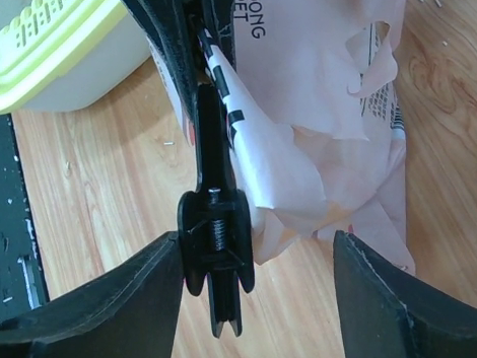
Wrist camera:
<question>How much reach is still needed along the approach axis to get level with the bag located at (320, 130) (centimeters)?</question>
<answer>Close to 5.5 centimeters.</answer>
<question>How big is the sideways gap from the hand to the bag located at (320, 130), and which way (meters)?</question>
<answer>Close to 0.032 meters right.</answer>
